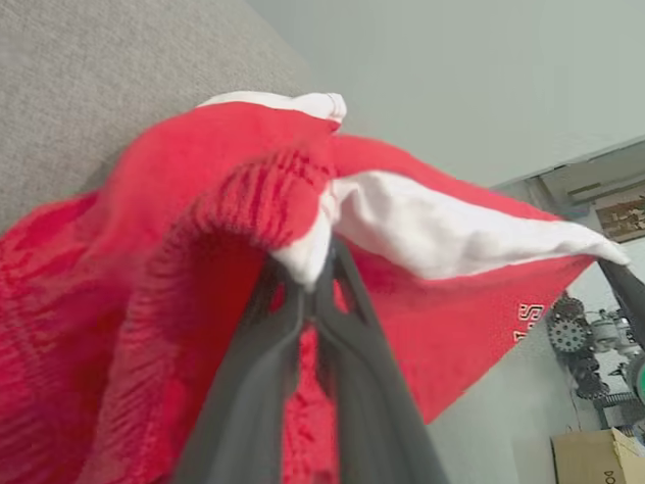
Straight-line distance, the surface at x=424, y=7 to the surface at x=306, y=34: 18.4 cm.
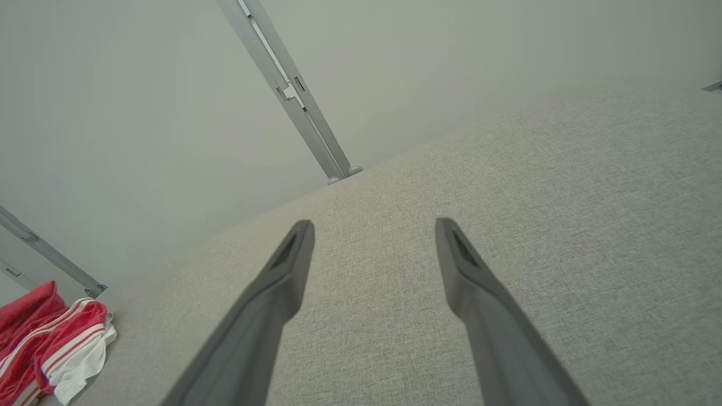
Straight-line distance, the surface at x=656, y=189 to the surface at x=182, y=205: 101.0 cm.
